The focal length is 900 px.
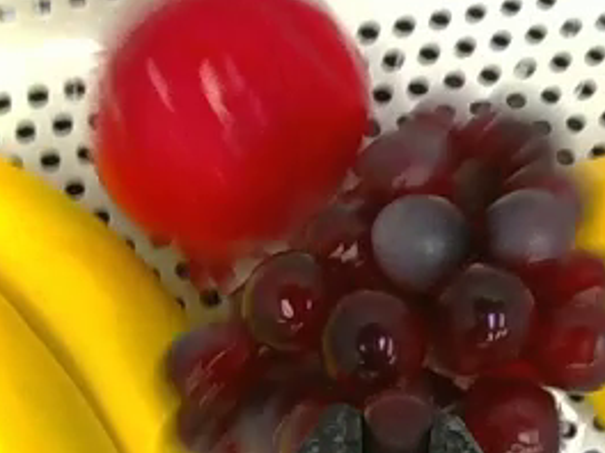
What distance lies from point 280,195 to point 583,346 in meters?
0.09

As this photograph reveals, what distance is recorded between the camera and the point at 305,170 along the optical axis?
9.09 inches

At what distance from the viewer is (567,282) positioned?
192 mm

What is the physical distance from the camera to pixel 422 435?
0.13 meters

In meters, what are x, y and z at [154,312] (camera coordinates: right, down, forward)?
(-0.039, 0.023, 0.245)

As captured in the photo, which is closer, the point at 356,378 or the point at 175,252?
the point at 356,378

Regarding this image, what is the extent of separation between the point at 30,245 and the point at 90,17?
8.9cm

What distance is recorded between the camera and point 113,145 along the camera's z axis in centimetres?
23.6

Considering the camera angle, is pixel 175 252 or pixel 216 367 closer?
pixel 216 367

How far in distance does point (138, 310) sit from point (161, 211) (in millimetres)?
27

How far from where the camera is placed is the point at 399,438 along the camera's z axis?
0.13m

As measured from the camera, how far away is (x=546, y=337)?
0.19m

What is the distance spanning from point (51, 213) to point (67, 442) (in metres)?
0.07

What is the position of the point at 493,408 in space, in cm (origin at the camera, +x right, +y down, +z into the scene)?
(4.0, 3.9, 18.4)

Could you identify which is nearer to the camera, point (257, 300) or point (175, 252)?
point (257, 300)

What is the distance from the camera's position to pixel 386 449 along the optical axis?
5.11 inches

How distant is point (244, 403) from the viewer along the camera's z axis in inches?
8.01

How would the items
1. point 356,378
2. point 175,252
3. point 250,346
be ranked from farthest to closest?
1. point 175,252
2. point 250,346
3. point 356,378

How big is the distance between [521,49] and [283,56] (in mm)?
101

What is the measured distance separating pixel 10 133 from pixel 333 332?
0.518ft

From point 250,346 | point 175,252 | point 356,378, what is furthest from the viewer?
point 175,252

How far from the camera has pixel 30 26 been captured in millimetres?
296

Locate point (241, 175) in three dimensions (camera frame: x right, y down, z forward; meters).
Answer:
(-0.014, -0.012, 0.226)
